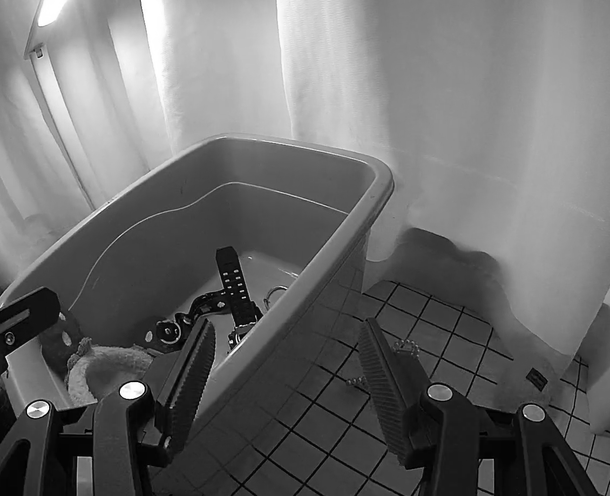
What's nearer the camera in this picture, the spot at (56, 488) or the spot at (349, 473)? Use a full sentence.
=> The spot at (56, 488) and the spot at (349, 473) differ in depth, and the closer of them is the spot at (56, 488).
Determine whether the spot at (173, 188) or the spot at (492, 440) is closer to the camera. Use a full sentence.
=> Between the spot at (173, 188) and the spot at (492, 440), the one that comes first in depth is the spot at (492, 440).
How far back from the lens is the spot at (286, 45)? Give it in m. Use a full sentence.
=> From the lens, the spot at (286, 45) is about 0.277 m away.
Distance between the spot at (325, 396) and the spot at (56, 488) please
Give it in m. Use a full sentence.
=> The 3D distance between the spot at (325, 396) and the spot at (56, 488) comes to 0.313 m.
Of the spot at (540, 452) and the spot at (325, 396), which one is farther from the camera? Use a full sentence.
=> Comparing the spot at (540, 452) and the spot at (325, 396), the more distant object is the spot at (325, 396).
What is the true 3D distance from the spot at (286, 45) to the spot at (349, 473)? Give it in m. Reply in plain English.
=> Straight-line distance, the spot at (286, 45) to the spot at (349, 473): 0.413 m.
